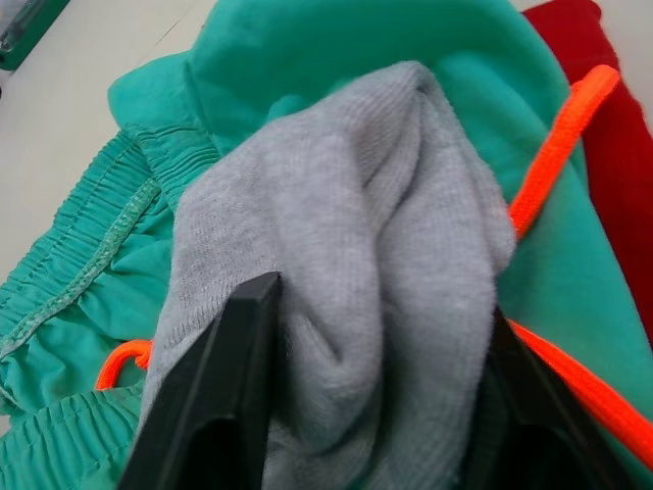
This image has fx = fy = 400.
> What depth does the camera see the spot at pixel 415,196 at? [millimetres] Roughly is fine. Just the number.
87
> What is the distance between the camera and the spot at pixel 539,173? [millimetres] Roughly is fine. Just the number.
92
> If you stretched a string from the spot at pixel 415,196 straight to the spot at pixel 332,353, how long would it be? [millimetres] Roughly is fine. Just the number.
39
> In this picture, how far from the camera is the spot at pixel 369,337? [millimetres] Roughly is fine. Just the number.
69
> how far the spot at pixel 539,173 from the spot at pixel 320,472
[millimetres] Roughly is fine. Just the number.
80
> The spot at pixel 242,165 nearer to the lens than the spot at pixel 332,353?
No
